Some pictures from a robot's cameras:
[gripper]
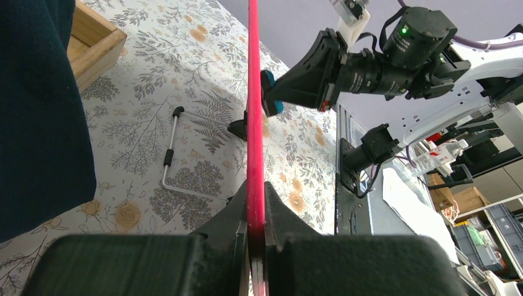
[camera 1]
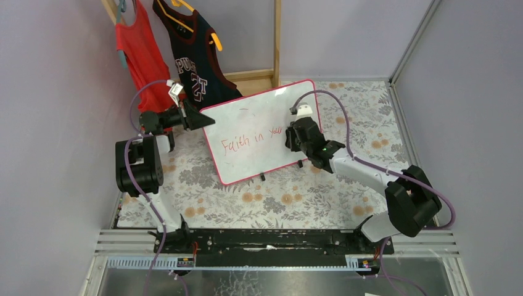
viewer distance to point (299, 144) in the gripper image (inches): 25.2
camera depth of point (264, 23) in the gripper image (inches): 33.5
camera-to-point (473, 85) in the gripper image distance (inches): 20.9
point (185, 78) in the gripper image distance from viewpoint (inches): 19.7
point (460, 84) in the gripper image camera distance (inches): 21.4
